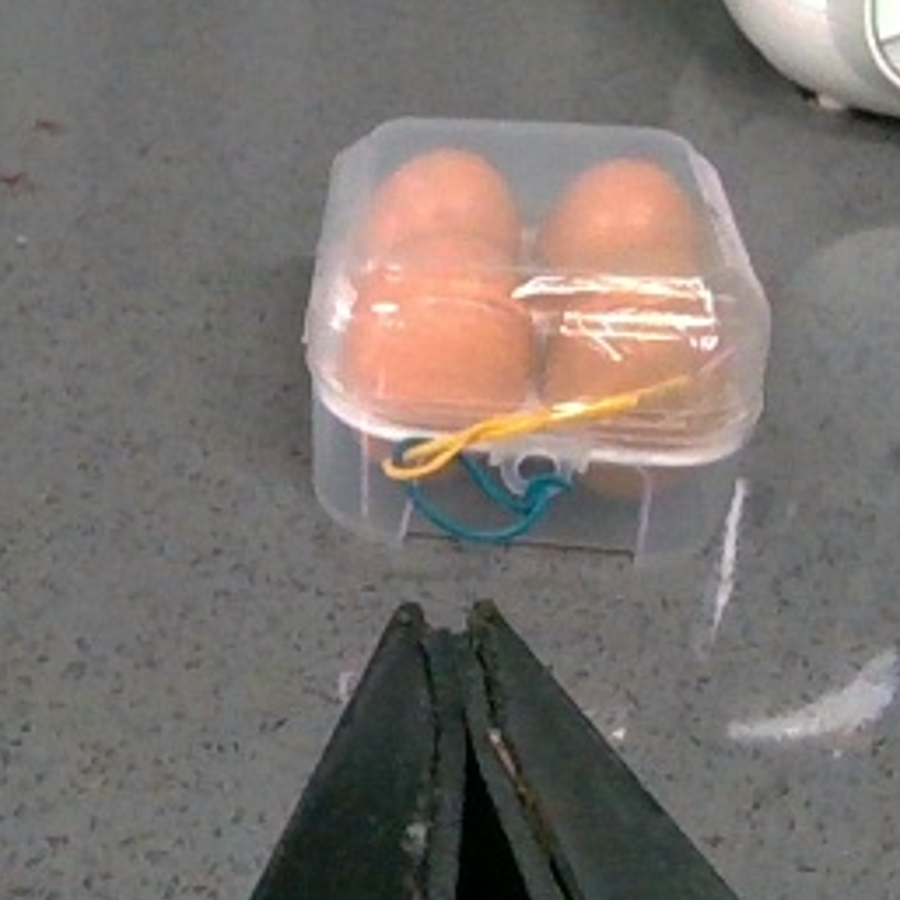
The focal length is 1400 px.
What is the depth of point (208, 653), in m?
0.282
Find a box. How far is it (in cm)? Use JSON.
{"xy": [537, 295], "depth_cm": 30.4}
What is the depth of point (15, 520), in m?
0.314
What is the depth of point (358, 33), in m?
0.602
